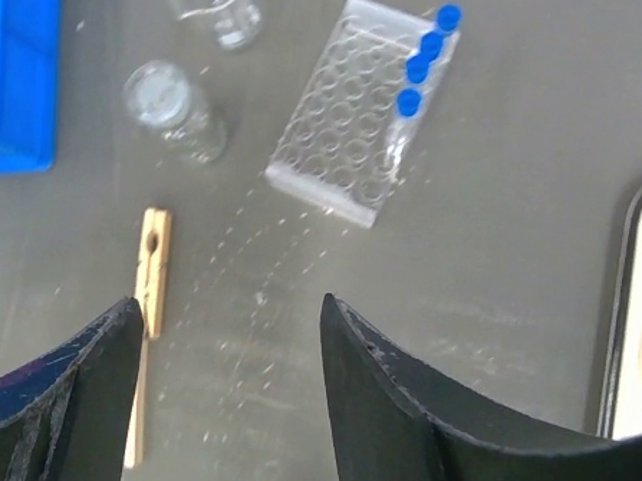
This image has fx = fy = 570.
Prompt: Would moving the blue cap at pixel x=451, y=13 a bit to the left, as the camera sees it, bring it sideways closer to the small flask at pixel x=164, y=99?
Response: yes

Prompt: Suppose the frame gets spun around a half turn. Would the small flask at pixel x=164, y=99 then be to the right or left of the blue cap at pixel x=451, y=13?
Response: right

